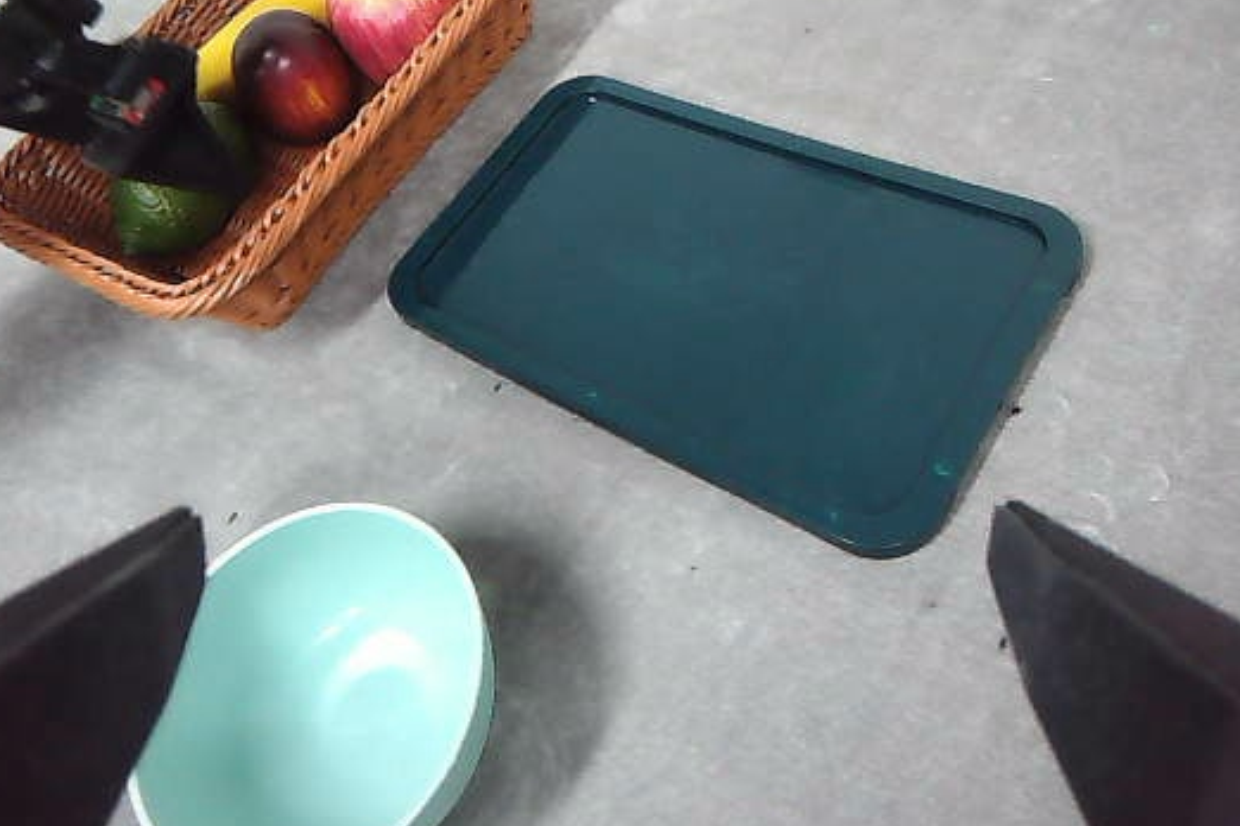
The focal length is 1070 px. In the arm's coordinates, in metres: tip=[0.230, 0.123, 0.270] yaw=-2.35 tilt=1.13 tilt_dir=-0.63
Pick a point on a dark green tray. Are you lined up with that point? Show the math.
Dark green tray: pixel (742, 300)
Spot straight below the gripper: below the picture
Gap right in the picture ≈ -0.008 m
Gap up in the picture ≈ 0.230 m
Picture right, in the arm's axes = (cos(yaw), sin(yaw)) = (cos(-2.35), sin(-2.35)) = (-0.703, -0.711)
Picture up, in the arm's axes = (-sin(yaw), cos(yaw)) = (0.711, -0.703)
Move = gap right · picture right + gap up · picture up = -0.008 · (-0.703, -0.711) + 0.230 · (0.711, -0.703) = (0.169, -0.156) m
Goal = tip + move = (0.230, 0.123) + (0.169, -0.156) = (0.399, -0.033) m
Distance to move = √(0.169² + (-0.156)²) = 0.230 m
Lined up (within 0.02 m)? 0.230 ≥ 0.02, so no
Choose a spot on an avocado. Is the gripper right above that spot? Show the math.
Avocado: pixel (169, 212)
Spot straight below the gripper: below the picture
Gap right in the picture ≈ -0.263 m
Gap up in the picture ≈ 0.302 m
Picture right, in the arm's axes = (cos(yaw), sin(yaw)) = (cos(-2.35), sin(-2.35)) = (-0.703, -0.711)
Picture up, in the arm's axes = (-sin(yaw), cos(yaw)) = (0.711, -0.703)
Move = gap right · picture right + gap up · picture up = -0.263 · (-0.703, -0.711) + 0.302 · (0.711, -0.703) = (0.400, -0.025) m
Goal = tip + move = (0.230, 0.123) + (0.400, -0.025) = (0.630, 0.098) m
Distance to move = √(0.400² + (-0.025)²) = 0.401 m
Lined up (within 0.02 m)? 0.401 ≥ 0.02, so no
